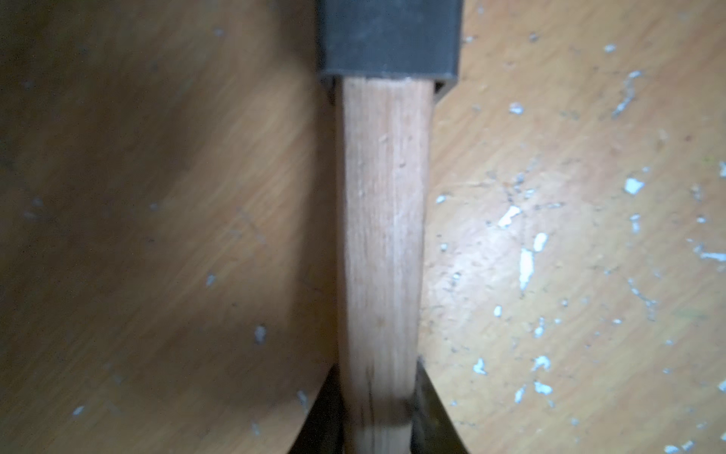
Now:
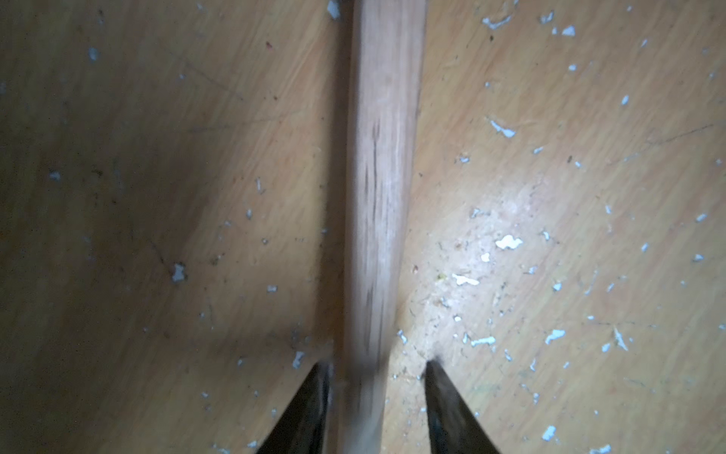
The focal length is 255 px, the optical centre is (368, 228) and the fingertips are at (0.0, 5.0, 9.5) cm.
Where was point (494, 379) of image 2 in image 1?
[701, 304]
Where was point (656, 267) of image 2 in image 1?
out of view
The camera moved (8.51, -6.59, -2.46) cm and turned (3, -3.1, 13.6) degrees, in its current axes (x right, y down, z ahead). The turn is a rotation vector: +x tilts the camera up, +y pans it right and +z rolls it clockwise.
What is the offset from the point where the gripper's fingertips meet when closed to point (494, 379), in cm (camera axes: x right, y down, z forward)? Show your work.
Same point in image 1: (701, 304)
Lens distortion: small
Corrected for the turn = (701, 304) rotated by (-3, 3.1, -13.6) degrees = (756, 235)
Parallax in x = 756 − 494 = 262 px
Pixels from centre = 756 − 368 = 388 px
Depth = (focal length × move right − pixels from centre × move ahead) ÷ parallax = (255 × 8.51 − 388 × (-2.46)) ÷ 262 = (2170.05 − (-954.48)) ÷ 262 = 3124.53 ÷ 262 = 11.9 cm
Right of the camera ≈ 5.9 cm
Down from the camera ≈ 6.6 cm
Offset = (right, down, depth) − fingertips = (5.9, 6.6, 11.9) − (0.0, 5.0, 9.5) = (5.9, 1.6, 2.4) cm
Between the fingers? no
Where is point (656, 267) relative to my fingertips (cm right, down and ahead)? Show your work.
Same point in image 1: out of view, so can't triangulate
Estimated depth ≈ 11.9 cm
Right of the camera = (x − centre x) × depth ÷ focal length = (656 − 368) × 11.9 ÷ 255 = 13.4 cm
Down from the camera = (y − centre y) × depth ÷ focal length = (267 − 228) × 11.9 ÷ 255 = 1.8 cm
Offset = (right, down, depth) − fingertips = (13.4, 1.8, 11.9) − (0.0, 5.0, 9.5) = (13.4, -3.2, 2.4) cm
Between the fingers? no
